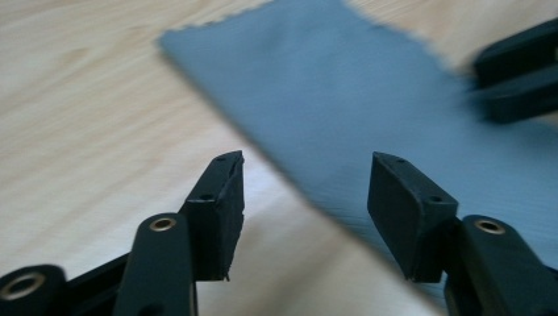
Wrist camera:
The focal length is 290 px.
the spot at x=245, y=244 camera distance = 12 cm
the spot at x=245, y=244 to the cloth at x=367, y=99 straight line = 10 cm
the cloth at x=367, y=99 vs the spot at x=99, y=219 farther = the cloth at x=367, y=99
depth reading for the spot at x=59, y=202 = 12 cm
